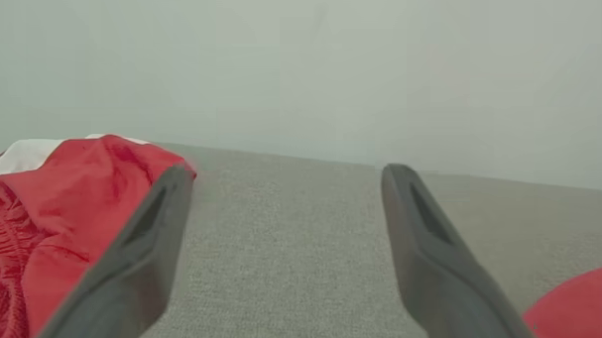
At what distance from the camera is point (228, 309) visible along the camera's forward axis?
0.928ft

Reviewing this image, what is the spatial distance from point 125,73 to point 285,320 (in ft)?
1.508

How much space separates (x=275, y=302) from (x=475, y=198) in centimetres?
24.2

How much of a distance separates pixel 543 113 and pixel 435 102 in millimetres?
146

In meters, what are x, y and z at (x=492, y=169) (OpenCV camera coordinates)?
(0.267, 0.000, 0.673)

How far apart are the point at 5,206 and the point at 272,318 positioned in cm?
19.5

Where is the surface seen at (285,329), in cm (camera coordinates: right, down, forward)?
(-0.9, 9.3, 27.5)

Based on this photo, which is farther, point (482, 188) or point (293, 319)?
point (482, 188)

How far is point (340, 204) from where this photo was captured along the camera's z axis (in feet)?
1.327

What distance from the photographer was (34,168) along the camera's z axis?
369mm

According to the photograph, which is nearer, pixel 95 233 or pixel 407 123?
pixel 95 233

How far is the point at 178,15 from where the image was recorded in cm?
59.4

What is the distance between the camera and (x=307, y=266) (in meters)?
0.325

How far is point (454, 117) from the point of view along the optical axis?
64.6cm

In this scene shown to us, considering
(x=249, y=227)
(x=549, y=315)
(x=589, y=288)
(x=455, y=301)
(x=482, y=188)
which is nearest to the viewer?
(x=455, y=301)

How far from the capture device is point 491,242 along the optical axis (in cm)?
37.8

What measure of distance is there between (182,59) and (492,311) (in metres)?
0.596

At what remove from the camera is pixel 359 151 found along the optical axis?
0.663m

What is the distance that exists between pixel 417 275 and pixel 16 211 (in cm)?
30.0

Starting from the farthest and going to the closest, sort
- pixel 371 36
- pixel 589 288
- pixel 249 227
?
pixel 371 36 → pixel 249 227 → pixel 589 288

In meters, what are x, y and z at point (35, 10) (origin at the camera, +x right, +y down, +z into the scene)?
(-0.337, -0.203, 0.589)

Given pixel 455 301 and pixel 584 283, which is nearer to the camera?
pixel 455 301

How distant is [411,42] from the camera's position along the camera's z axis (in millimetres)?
608
